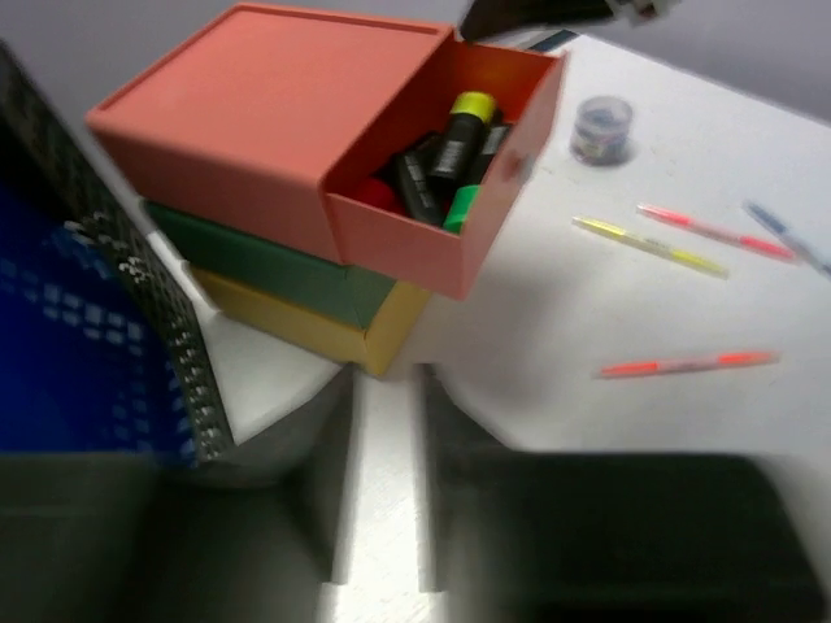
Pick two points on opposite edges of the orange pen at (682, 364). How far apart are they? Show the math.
Physical size: about 14.7 cm
Edge pixels: (600, 372), (778, 356)
Size in the image = sqrt((778 - 600)^2 + (372 - 356)^2) = 179 px
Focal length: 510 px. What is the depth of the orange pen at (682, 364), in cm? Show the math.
Distance = focal length * physical size / size in the image = 510 * 14.7 / 179 = 41.9 cm
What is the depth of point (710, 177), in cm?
55.3
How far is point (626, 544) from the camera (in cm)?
3.0
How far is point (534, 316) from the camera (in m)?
0.474
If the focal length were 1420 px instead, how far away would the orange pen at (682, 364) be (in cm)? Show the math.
Distance = focal length * physical size / size in the image = 1420 * 14.7 / 179 = 116.6 cm
